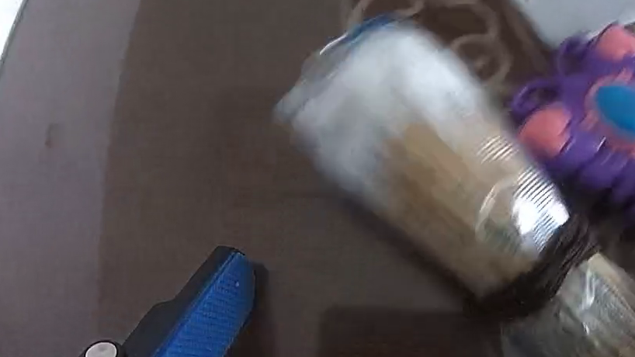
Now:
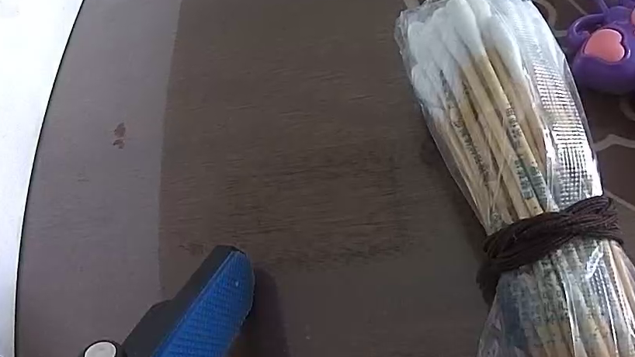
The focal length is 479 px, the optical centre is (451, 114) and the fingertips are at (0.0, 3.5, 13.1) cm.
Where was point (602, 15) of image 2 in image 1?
[556, 82]
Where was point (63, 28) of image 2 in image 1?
[16, 2]
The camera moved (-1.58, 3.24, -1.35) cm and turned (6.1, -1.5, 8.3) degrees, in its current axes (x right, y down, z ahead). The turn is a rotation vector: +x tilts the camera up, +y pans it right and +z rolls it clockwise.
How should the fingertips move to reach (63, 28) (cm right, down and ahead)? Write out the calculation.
Same point in image 1: (16, 2)
Lens distortion: too large to triangulate
Estimated depth ≈ 15.9 cm
Right of the camera ≈ -17.4 cm
Down from the camera ≈ -3.9 cm
Offset = (right, down, depth) - fingertips = (-17.4, -3.9, 15.9) - (0.0, 3.5, 13.1) = (-17.4, -7.4, 2.8) cm
Between the fingers? no
